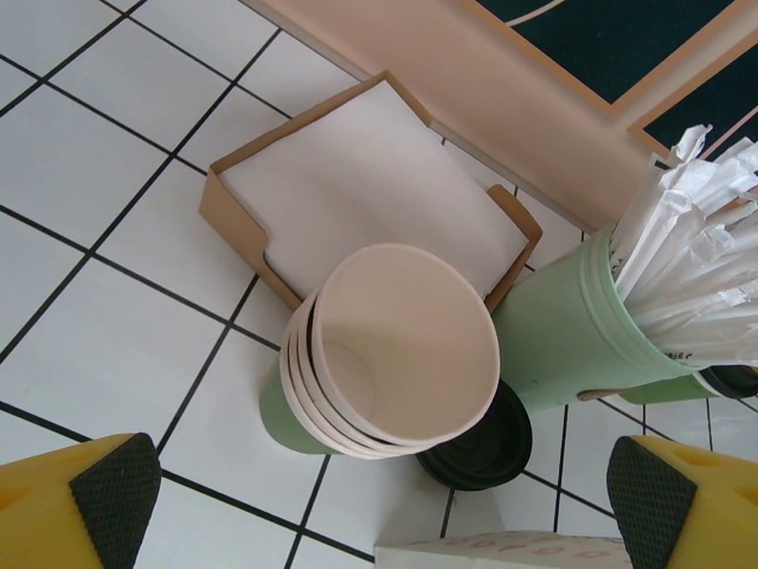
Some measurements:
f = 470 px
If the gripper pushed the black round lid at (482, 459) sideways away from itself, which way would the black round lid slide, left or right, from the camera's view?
right

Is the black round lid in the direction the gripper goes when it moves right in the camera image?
yes

